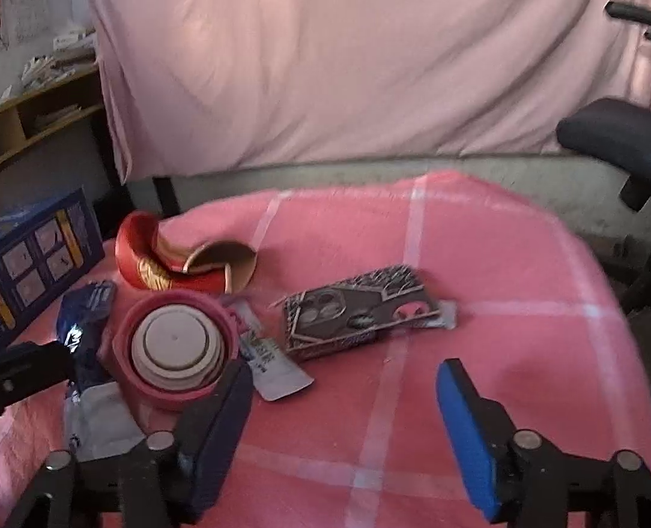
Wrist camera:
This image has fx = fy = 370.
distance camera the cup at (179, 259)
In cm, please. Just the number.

19.4

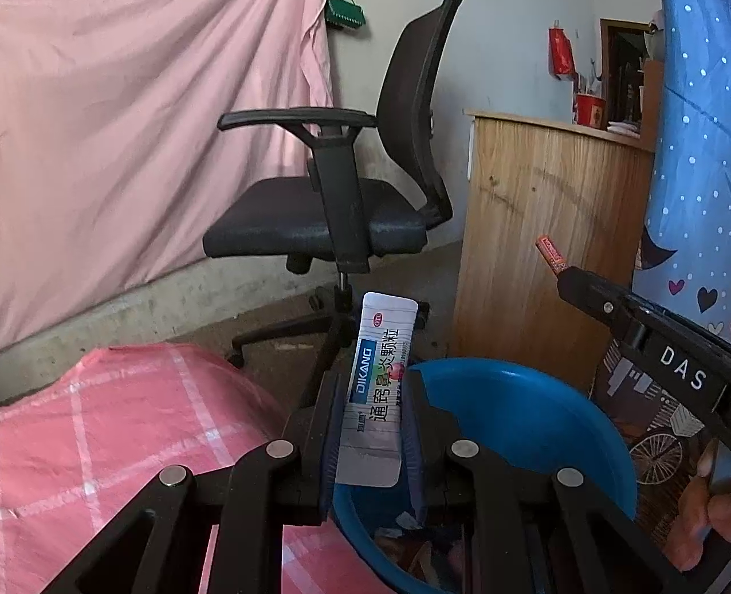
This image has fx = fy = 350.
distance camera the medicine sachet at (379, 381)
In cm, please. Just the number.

10.9

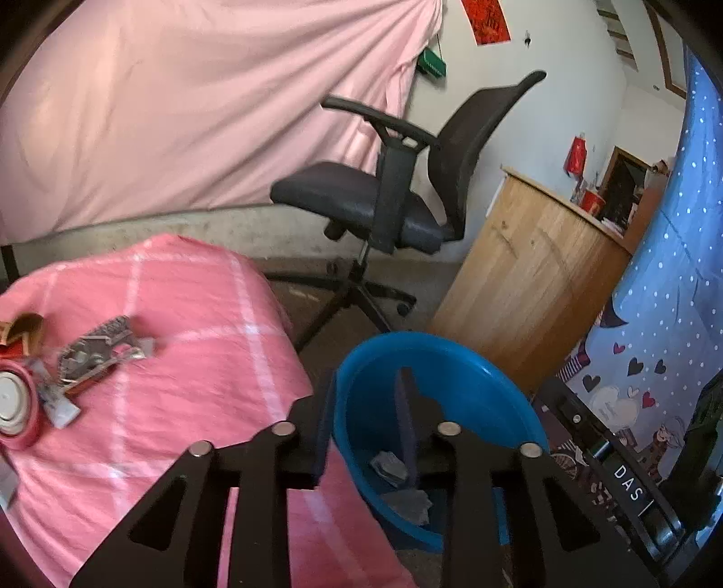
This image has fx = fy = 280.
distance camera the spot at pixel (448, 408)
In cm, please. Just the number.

37.3

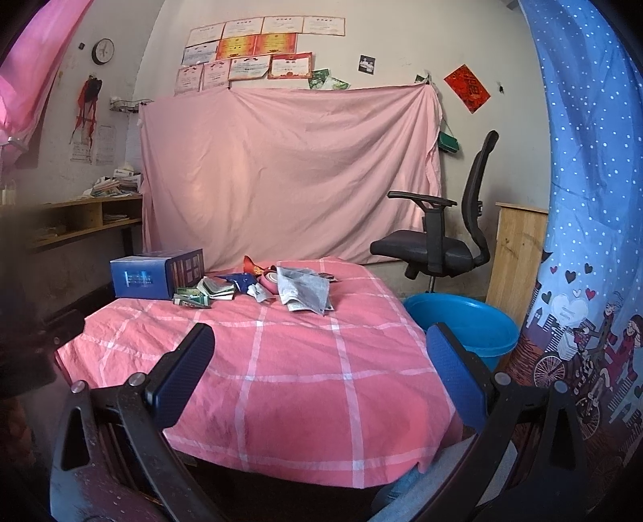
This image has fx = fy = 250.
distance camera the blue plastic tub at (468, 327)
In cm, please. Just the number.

48.8

